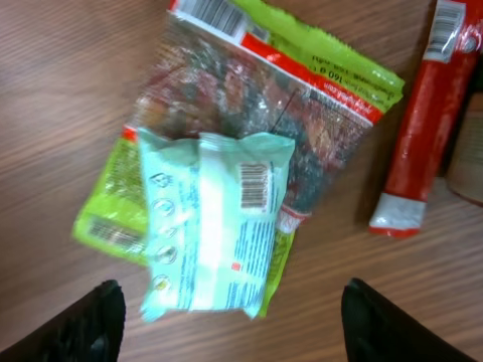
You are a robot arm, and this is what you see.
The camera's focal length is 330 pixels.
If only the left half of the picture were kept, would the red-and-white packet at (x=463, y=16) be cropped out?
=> yes
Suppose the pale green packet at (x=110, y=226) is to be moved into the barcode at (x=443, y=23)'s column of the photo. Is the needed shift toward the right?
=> yes
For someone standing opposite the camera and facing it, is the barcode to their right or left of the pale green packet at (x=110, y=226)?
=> left
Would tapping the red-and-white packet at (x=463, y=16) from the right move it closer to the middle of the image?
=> yes
